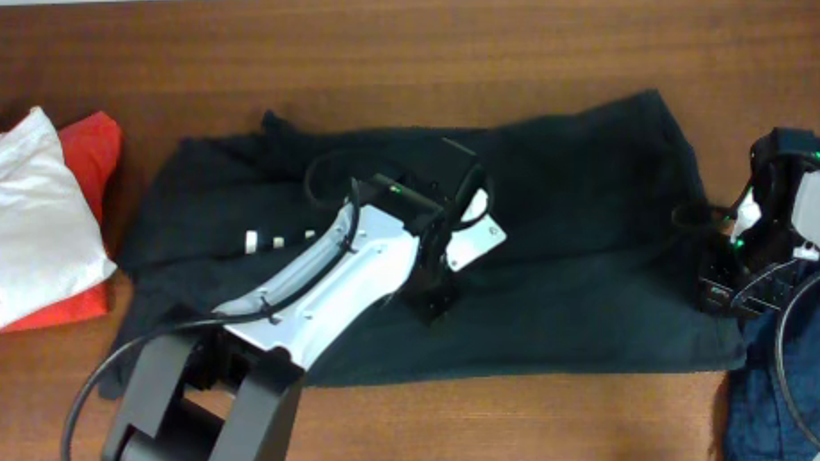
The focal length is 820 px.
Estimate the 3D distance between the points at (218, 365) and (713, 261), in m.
0.541
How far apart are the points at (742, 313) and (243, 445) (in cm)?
57.8
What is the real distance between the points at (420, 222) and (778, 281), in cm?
39.9
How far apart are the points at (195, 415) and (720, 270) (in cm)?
55.7
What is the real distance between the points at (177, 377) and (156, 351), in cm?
2.0
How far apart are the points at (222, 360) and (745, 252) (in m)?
0.533
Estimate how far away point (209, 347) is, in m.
0.497
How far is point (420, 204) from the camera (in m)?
0.640
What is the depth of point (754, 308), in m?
0.853
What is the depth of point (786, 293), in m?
0.844
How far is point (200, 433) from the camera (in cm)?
48.9
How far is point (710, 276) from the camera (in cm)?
83.8
